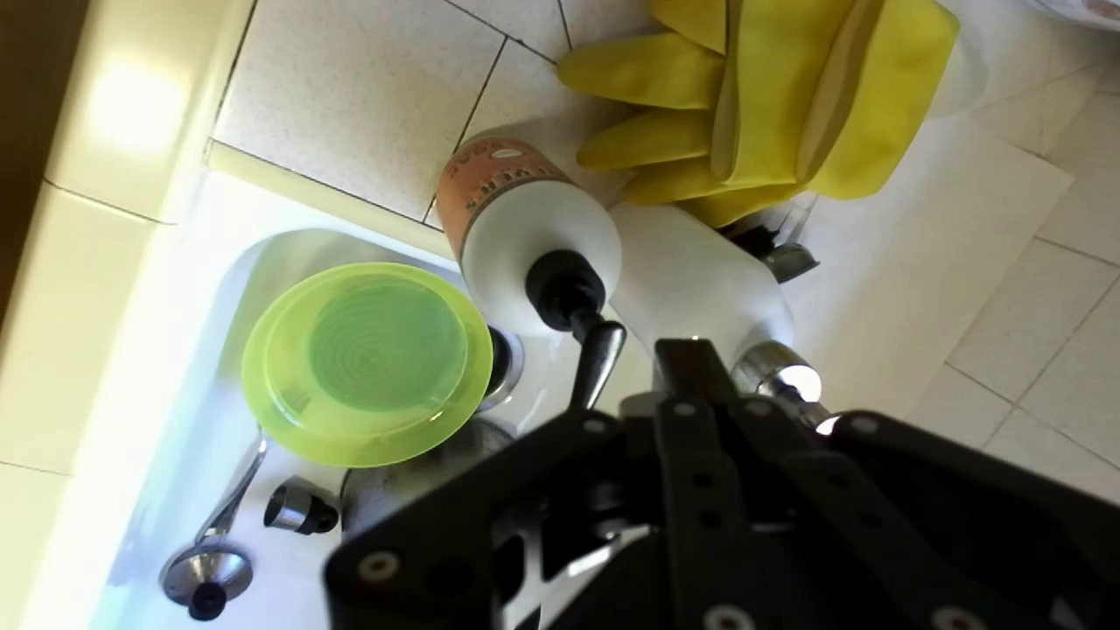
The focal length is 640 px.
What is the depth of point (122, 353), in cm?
33.1
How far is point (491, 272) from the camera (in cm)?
24.9
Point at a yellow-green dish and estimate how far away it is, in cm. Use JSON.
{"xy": [367, 362], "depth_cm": 51.7}
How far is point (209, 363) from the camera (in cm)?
46.7
